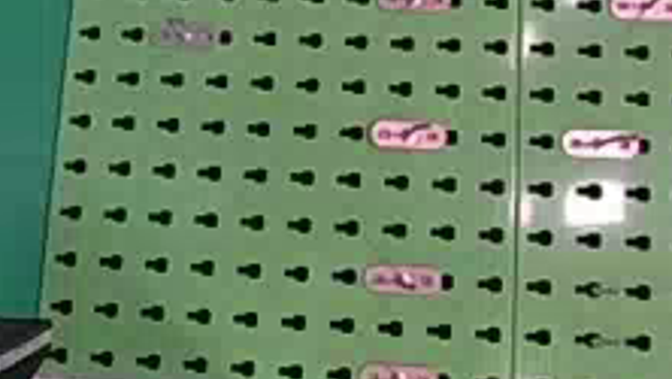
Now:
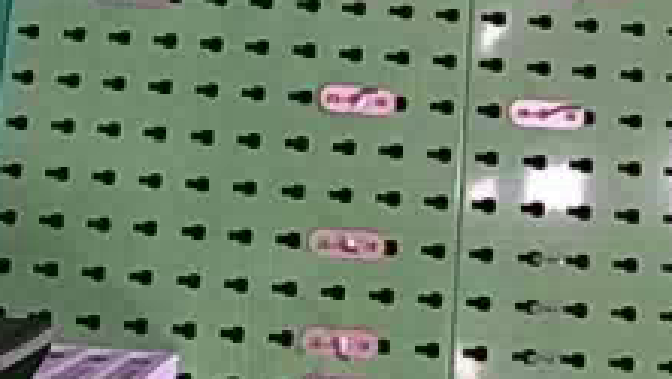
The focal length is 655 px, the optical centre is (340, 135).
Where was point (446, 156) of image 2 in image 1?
[499, 188]
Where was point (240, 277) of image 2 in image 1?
[297, 314]
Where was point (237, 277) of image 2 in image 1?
[294, 314]
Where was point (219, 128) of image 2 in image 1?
[272, 166]
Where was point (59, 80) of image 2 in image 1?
[114, 123]
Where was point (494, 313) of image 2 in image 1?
[555, 347]
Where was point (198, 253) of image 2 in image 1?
[254, 291]
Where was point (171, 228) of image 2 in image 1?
[227, 267]
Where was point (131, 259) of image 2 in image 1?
[189, 298]
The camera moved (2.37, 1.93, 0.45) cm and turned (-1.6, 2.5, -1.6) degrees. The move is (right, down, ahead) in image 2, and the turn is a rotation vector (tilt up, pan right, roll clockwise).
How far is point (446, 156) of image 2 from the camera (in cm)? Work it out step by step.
Match in image 1: (499, 188)
Lens distortion: small
With the camera's turn undone = (499, 188) rotated by (1.6, -2.5, 1.6) degrees = (467, 173)
Disparity in x = 467 - 446 = 21 px
Pixels from centre = 467 - 340 = 127 px
Depth = (focal length * move right - pixels from centre * move ahead) / disparity = (655 * 2.37 - 127 * 0.45) / 21 = (1552.35 - 57.15) / 21 = 1495.2 / 21 = 71.2 cm
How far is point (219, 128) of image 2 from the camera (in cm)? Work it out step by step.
Match in image 1: (272, 166)
Lens distortion: small
With the camera's turn undone = (272, 166) rotated by (1.6, -2.5, 1.6) degrees = (242, 145)
Disparity in x = 242 - 219 = 23 px
Pixels from centre = 242 - 340 = -98 px
Depth = (focal length * move right - pixels from centre * move ahead) / disparity = (655 * 2.37 - (-98) * 0.45) / 23 = (1552.35 - (-44.1)) / 23 = 1596.45 / 23 = 69.4 cm
